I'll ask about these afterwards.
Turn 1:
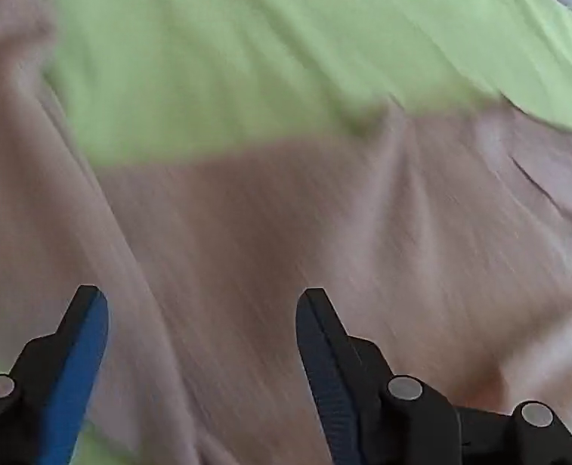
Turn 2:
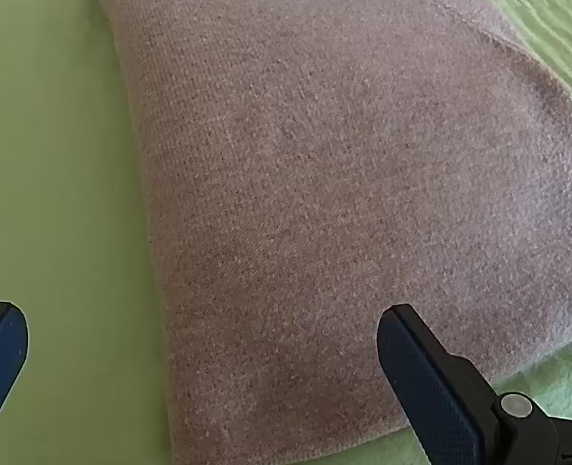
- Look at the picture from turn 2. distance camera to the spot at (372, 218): 18 centimetres
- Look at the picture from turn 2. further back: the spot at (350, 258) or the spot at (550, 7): The spot at (550, 7)
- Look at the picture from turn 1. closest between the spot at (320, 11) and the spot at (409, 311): The spot at (409, 311)
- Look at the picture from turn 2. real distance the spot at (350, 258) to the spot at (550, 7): 31 centimetres
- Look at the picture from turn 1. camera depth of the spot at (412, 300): 21 centimetres
